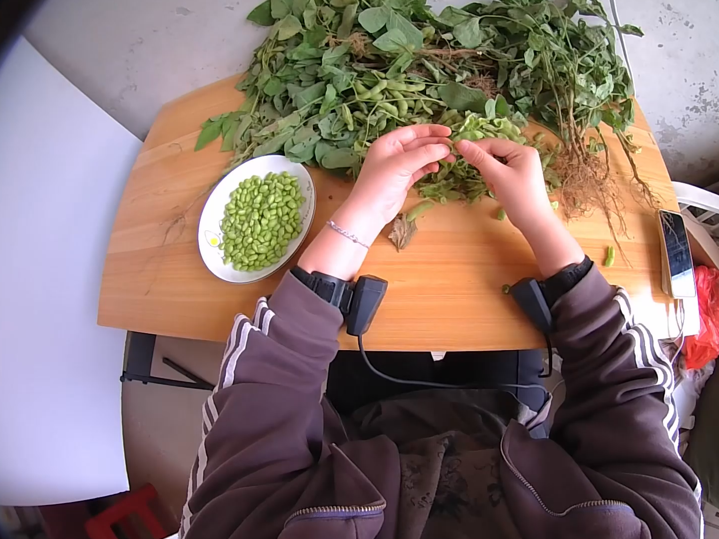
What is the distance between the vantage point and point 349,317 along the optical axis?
0.346 metres

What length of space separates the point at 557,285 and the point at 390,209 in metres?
0.210

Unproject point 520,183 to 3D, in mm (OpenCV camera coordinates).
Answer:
(168, -96, 288)

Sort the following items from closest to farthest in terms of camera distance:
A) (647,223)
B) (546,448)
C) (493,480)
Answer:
1. (493,480)
2. (546,448)
3. (647,223)

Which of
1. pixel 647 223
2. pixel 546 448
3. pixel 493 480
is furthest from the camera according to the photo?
pixel 647 223

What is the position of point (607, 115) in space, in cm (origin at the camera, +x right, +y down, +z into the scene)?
(39.5, -27.5, 34.0)

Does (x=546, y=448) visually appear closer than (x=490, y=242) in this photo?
Yes

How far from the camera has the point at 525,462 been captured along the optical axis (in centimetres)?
21.5

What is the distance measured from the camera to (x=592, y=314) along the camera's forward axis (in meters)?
0.260

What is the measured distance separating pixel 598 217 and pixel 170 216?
2.424 feet

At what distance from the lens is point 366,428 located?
0.429 m

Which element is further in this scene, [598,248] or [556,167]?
[556,167]

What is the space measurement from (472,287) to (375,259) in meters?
0.129

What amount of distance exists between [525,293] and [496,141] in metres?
0.180

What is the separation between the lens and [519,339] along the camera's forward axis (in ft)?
1.089

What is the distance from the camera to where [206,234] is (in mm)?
446

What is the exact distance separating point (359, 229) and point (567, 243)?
23.4 cm

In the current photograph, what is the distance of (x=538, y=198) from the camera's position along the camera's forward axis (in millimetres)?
286

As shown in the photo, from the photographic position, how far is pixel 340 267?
33.7 cm

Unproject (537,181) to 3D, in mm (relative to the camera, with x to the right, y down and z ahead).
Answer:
(188, -100, 284)

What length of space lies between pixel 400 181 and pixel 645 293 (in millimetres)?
403

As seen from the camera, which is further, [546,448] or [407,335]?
[407,335]

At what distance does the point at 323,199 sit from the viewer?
44.3 centimetres
